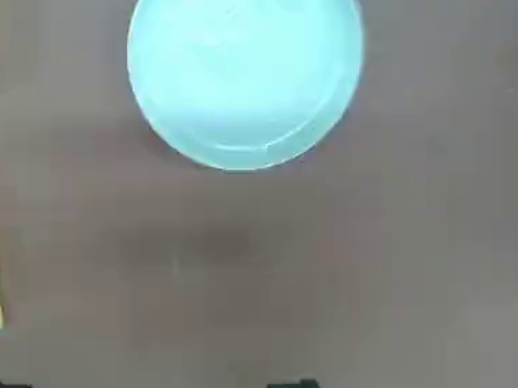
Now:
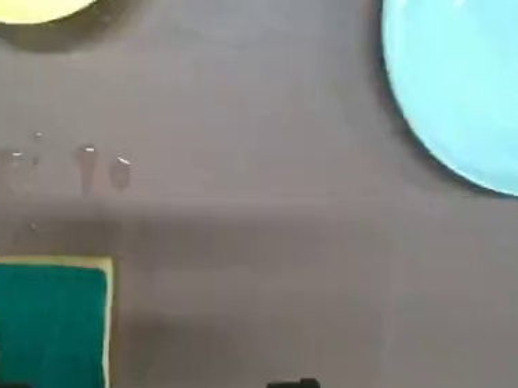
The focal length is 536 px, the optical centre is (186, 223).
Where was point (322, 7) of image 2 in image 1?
[98, 53]
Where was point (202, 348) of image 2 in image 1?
[57, 274]
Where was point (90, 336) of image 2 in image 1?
out of view
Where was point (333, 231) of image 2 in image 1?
[128, 195]
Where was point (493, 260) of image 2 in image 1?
[235, 206]
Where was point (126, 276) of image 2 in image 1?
[1, 233]
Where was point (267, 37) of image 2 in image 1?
[65, 76]
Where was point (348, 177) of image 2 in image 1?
[132, 161]
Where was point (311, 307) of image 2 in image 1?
[122, 243]
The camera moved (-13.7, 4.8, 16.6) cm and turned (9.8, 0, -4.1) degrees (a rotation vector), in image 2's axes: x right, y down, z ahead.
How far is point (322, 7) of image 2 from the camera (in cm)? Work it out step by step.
In image 1: (98, 53)
Lens distortion: small
With the camera's turn undone = (98, 53) rotated by (-9.8, 0, 4.1) degrees = (110, 144)
Shift in x = 110 - 322 = -212 px
Pixels from centre = 110 - 186 = -76 px
Depth = (focal length * move right - pixels from centre * move ahead) / shift = (536 * (-13.7) - (-76) * 16.6) / (-212) = (-7343.2 - (-1261.6)) / (-212) = -6081.6 / (-212) = 28.7 cm
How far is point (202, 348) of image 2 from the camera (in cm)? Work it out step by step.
In image 1: (57, 274)
Lens distortion: small
With the camera's turn undone = (57, 274) rotated by (-9.8, 0, 4.1) degrees = (46, 359)
Shift in x = 46 - 202 = -156 px
Pixels from centre = 46 - 186 = -140 px
Depth = (focal length * move right - pixels from centre * move ahead) / shift = (536 * (-13.7) - (-140) * 16.6) / (-156) = (-7343.2 - (-2324)) / (-156) = -5019.2 / (-156) = 32.2 cm
